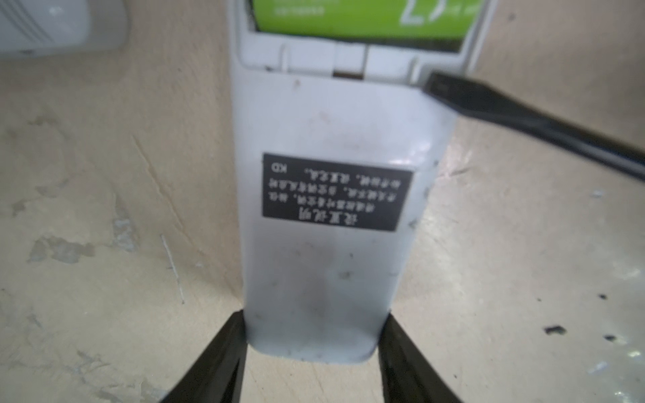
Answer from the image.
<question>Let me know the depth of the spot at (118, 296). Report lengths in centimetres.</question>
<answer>11.9 centimetres</answer>
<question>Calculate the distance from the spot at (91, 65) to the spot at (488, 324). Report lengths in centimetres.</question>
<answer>17.7 centimetres</answer>
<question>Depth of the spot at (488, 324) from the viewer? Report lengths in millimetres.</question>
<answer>101 millimetres</answer>
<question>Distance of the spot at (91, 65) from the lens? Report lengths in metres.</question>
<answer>0.070 metres</answer>
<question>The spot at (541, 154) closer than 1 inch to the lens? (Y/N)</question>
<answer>N</answer>
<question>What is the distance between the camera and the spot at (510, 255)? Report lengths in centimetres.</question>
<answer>8.5 centimetres</answer>
